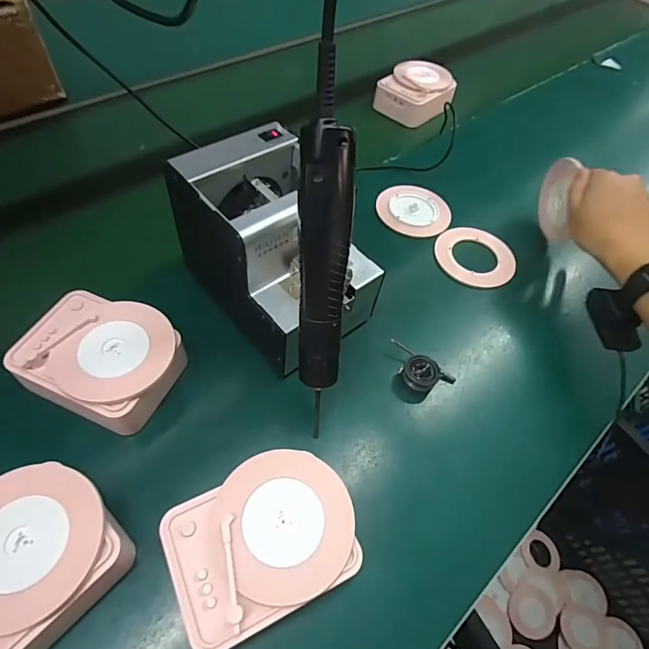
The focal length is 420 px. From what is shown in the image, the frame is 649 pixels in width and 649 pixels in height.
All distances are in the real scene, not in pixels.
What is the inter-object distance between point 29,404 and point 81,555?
0.960 ft

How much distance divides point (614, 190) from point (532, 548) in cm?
86.0

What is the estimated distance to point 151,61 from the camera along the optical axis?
1.03m

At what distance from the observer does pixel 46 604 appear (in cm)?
25.8

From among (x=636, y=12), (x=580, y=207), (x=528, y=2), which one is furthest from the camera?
(x=528, y=2)

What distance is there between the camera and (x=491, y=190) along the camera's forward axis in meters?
1.13

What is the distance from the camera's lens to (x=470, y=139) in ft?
3.53

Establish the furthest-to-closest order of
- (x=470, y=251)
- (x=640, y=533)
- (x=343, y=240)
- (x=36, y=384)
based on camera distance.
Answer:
(x=640, y=533) > (x=470, y=251) > (x=36, y=384) > (x=343, y=240)

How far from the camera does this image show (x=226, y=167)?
385 millimetres

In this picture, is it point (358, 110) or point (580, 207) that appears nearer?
point (580, 207)

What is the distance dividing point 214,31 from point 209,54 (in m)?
0.06

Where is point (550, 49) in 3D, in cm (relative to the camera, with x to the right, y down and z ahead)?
(61.0, -74.6, 117.1)

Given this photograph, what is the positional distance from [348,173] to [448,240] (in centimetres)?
29.8

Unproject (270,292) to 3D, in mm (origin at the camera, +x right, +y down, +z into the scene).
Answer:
(-51, -29, 387)

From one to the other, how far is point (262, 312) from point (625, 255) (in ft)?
1.17

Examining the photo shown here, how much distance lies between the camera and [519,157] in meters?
1.07

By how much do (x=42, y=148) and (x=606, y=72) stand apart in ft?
3.62

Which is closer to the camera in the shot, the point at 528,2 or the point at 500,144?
the point at 500,144

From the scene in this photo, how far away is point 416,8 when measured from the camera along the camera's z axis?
1.15 metres

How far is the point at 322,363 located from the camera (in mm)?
343

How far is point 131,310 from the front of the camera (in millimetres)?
391

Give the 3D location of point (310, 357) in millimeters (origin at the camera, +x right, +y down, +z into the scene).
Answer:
(-12, 27, 345)

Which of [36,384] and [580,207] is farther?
[580,207]
